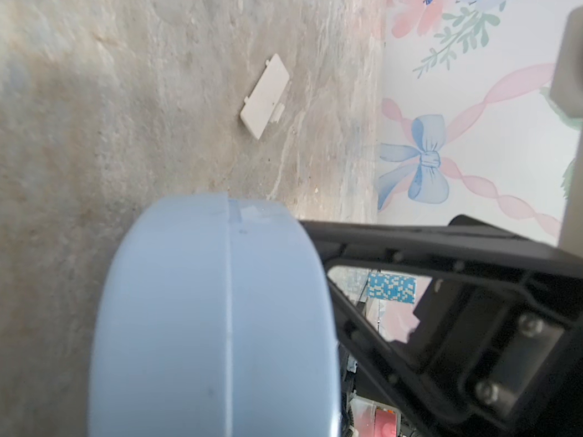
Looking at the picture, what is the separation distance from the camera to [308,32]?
272 millimetres

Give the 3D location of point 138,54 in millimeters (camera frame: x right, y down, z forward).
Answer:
(-50, -50, 111)

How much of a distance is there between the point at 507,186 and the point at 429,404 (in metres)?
0.640

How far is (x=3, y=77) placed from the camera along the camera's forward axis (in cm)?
7.1

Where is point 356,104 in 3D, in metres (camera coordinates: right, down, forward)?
(0.070, -0.125, 0.455)

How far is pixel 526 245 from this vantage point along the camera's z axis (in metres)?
0.129

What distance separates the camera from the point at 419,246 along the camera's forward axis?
0.114 m

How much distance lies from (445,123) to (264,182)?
0.555 m

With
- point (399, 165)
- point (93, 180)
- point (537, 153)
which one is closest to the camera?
point (93, 180)

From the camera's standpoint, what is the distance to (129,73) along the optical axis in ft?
0.356

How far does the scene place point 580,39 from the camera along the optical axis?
136 millimetres

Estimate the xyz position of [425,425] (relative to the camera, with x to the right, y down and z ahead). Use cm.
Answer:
(3.6, 5.5, 12.0)

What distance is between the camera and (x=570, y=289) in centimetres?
11.4

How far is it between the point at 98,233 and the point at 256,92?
122mm

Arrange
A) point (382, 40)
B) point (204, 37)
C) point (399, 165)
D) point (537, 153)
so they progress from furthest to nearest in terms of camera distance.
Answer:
point (399, 165), point (537, 153), point (382, 40), point (204, 37)

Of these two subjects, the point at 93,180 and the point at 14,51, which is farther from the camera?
the point at 93,180

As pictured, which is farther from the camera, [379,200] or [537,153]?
[379,200]

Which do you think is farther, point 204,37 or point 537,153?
point 537,153

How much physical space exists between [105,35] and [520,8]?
689 mm

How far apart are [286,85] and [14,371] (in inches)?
8.14

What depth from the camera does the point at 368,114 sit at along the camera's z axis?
0.544 meters

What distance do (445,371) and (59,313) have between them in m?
0.115

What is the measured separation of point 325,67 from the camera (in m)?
0.322
